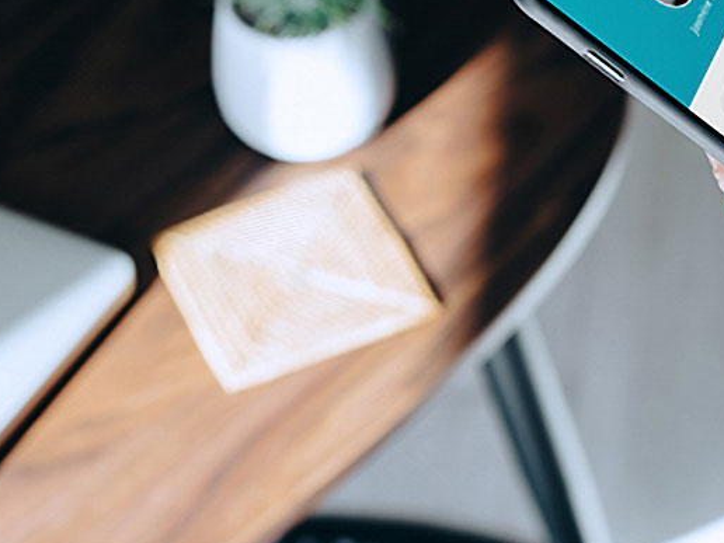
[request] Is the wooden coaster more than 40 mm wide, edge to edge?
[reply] Yes.
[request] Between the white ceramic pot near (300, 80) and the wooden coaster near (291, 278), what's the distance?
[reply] 74 mm.
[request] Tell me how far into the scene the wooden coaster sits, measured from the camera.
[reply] 658 mm.
